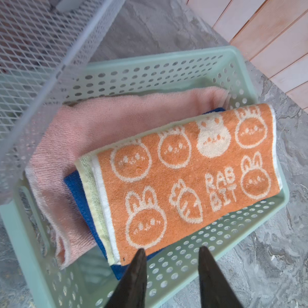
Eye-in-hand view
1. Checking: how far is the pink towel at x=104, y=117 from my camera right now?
23.9 cm
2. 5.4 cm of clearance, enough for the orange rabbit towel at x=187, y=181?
No
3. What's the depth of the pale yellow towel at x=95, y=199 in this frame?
19.0 cm
